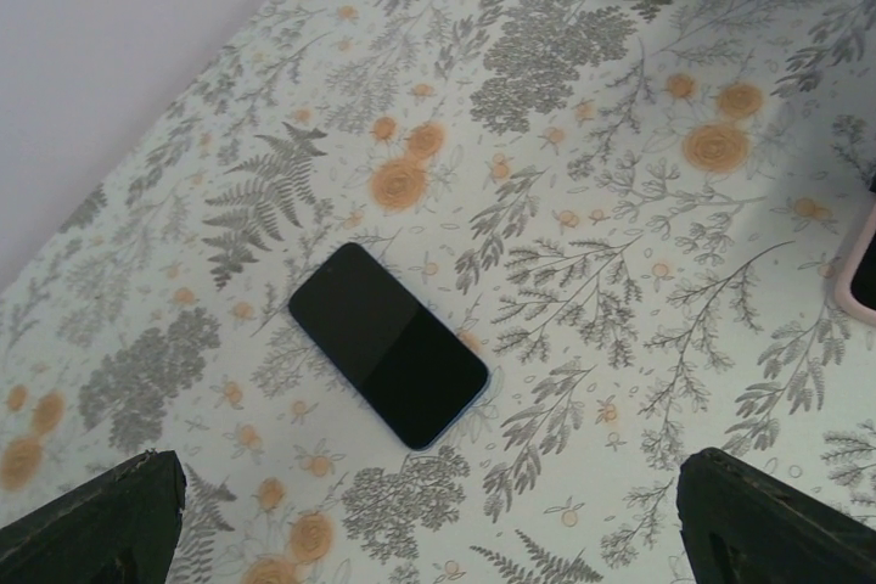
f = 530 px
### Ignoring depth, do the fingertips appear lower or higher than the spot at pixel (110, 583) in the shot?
higher

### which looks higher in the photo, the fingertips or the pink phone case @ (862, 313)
the pink phone case @ (862, 313)

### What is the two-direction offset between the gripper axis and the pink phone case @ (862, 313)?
24.2 cm right and 6.2 cm down

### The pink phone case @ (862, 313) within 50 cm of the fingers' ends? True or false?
true

